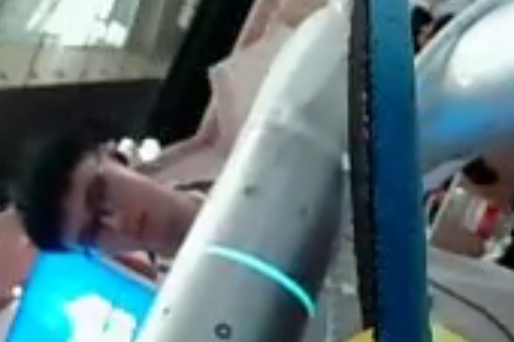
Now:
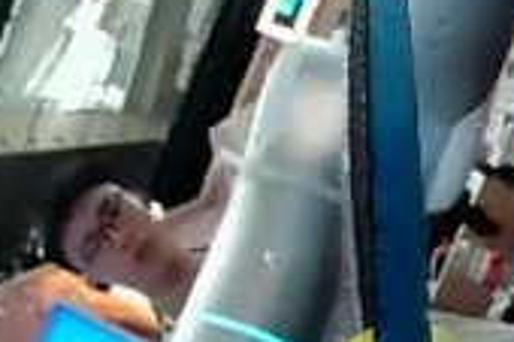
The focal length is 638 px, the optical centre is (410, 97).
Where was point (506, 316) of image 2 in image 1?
[500, 261]
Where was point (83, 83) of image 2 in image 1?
[85, 19]
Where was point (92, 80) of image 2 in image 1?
[94, 17]
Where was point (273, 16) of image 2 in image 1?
out of view
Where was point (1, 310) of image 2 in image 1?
out of view
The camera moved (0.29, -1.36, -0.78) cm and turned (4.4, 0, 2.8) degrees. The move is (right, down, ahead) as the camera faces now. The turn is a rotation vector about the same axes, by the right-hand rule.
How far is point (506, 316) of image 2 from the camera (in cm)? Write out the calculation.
Match in image 1: (500, 261)
Lens distortion: too large to triangulate
Depth by eye ≈ 242.2 cm
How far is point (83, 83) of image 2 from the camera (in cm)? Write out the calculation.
Match in image 1: (85, 19)
Lens distortion: too large to triangulate
Depth by eye ≈ 607.9 cm
